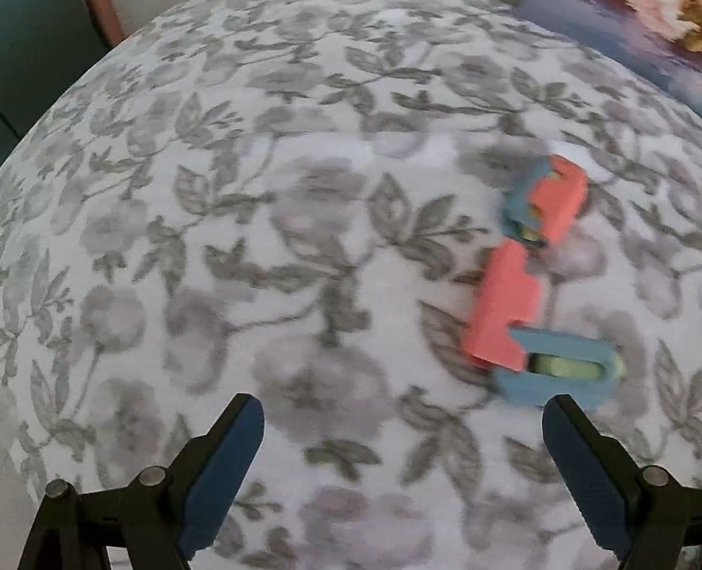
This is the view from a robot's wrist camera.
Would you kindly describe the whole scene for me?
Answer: A white cloth printed with grey flowers and leaves covers a surface with a curved edge. Small coral and blue plastic-looking pieces with yellow-green parts lie on the right side of it. Two dark gripper fingers reach in from the bottom, and part of a purplish item with a flower-like picture shows in the top right corner.
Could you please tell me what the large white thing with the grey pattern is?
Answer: A floral cloth
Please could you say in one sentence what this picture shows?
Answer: The picture shows a gripper's two dark fingers over a grey-and-white floral cloth with a few small coral and blue pieces lying on it.
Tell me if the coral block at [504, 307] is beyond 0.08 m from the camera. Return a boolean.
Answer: true
